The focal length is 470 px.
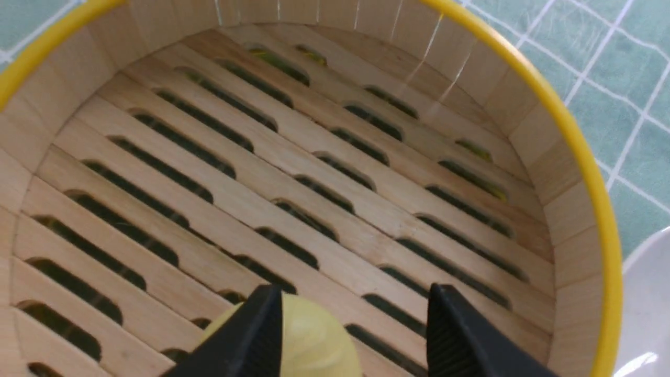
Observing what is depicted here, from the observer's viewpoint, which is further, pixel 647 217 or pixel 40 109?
pixel 647 217

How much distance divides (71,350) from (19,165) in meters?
0.071

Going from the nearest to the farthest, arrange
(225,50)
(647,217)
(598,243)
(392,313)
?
1. (598,243)
2. (392,313)
3. (225,50)
4. (647,217)

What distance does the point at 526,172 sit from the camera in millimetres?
203

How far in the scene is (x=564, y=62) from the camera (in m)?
0.274

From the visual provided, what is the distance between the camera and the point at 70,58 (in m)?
0.181

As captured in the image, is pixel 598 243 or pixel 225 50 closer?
pixel 598 243

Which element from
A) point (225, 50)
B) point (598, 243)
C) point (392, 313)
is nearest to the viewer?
point (598, 243)

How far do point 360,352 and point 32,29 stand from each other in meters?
0.227

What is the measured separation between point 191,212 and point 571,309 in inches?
5.91

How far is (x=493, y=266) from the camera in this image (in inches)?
7.69

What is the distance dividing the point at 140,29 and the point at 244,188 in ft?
0.257

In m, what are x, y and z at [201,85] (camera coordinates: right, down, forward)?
(-0.061, -0.049, 0.213)

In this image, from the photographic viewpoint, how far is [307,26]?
0.733 feet

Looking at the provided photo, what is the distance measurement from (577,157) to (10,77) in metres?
0.204

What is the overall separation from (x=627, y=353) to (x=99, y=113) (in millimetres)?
247

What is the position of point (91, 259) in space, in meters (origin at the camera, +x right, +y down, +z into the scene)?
(-0.093, 0.025, 0.180)

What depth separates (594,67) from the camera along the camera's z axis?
0.903 feet

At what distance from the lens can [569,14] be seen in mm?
288

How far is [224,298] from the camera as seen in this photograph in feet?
0.597

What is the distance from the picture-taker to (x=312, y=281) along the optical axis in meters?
0.185

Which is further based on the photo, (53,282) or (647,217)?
(647,217)

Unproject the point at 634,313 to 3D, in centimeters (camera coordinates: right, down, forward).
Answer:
(12.9, 5.2, 20.7)
